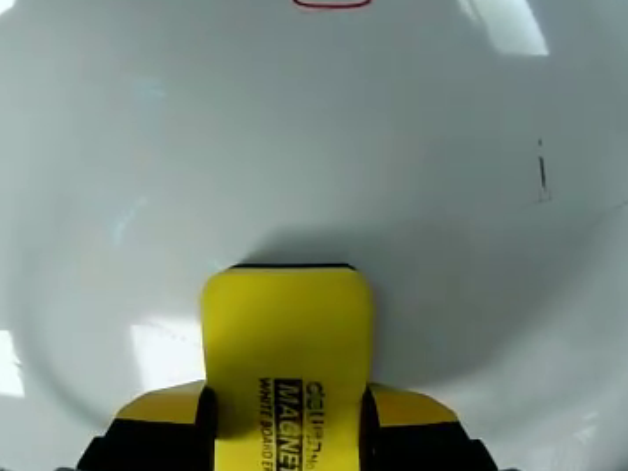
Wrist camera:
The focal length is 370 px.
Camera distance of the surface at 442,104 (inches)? 5.0
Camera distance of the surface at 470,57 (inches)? 5.0
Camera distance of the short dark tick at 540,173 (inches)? 4.9
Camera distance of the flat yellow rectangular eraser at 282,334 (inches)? 3.7
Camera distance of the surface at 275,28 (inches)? 5.2
